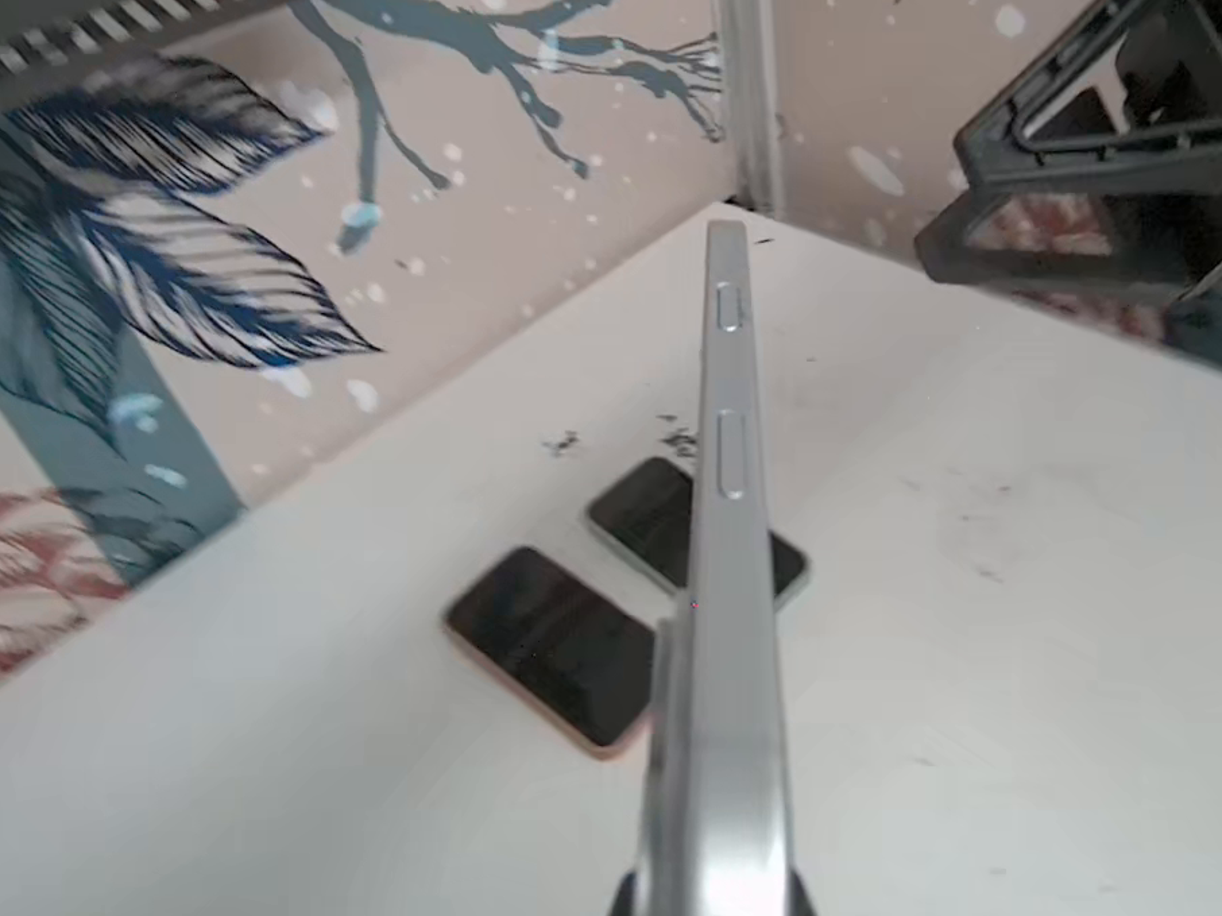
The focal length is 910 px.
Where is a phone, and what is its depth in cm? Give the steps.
Pixel: (561, 642)
Edges: (521, 694), (602, 598)
Size in the image = √((602 - 521)² + (694 - 598)²) = 126 px
Real size ≈ 6.9 cm
Distance = focal length · real size / size in the image = 910 · 6.9 / 126 = 49.8 cm
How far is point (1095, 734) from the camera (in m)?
0.47
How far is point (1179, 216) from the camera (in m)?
0.27
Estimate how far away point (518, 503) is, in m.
0.64
